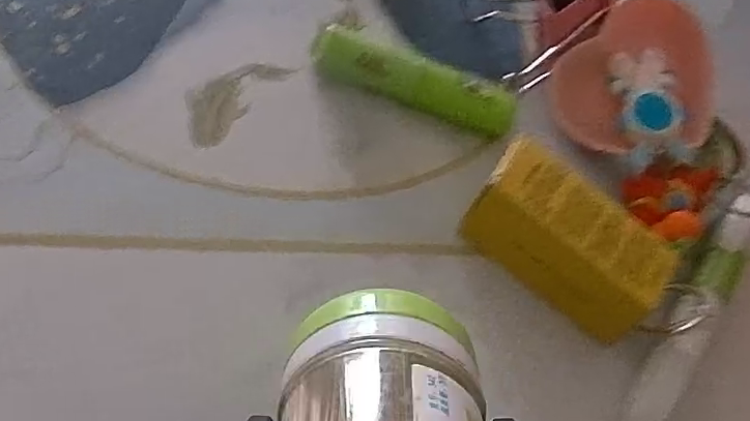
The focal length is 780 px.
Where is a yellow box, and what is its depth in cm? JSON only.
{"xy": [542, 220], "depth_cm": 24.9}
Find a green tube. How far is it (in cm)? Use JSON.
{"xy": [346, 57], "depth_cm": 28.5}
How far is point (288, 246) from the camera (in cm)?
24.9
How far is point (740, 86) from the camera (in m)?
0.400
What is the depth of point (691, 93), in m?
0.306
